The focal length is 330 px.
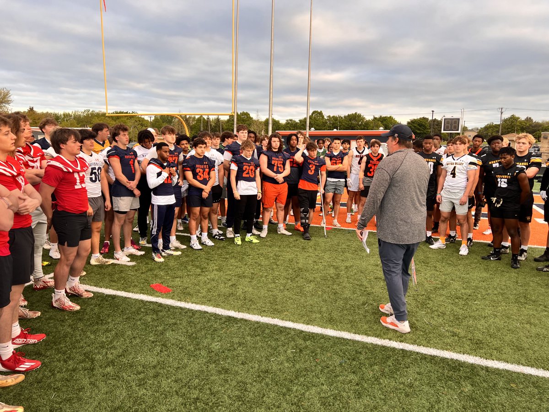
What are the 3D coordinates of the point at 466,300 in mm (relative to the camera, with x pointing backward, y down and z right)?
(-4207, 1226, 2484)

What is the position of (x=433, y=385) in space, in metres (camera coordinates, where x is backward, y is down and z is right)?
(-2.69, 1.48, 1.32)

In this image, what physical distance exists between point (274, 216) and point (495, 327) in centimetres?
605

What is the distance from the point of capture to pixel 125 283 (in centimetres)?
452

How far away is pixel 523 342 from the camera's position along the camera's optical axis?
330 cm

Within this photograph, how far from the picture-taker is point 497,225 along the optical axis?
18.5 feet

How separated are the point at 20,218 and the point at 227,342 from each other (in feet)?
6.88

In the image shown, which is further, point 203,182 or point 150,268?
point 203,182

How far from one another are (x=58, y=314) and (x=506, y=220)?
21.7 ft

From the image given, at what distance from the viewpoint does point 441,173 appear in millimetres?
6625

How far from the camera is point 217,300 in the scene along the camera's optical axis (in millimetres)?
4082

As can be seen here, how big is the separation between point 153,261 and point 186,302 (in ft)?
5.60

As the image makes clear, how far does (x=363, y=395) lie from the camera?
2.56 m

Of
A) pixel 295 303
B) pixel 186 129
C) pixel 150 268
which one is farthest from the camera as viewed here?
pixel 186 129

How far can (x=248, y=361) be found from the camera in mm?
2939

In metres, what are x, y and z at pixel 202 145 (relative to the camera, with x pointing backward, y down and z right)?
(-5.88, -1.09, -1.30)

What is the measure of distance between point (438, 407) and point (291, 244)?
13.8 ft

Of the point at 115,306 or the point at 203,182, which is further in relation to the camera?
the point at 203,182

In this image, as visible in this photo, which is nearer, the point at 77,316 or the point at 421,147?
the point at 77,316

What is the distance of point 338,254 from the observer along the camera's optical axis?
5.96 meters

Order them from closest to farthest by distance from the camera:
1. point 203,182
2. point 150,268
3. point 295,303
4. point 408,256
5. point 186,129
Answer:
point 408,256 → point 295,303 → point 150,268 → point 203,182 → point 186,129

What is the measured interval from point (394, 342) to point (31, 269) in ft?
11.5

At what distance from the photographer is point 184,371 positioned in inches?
110
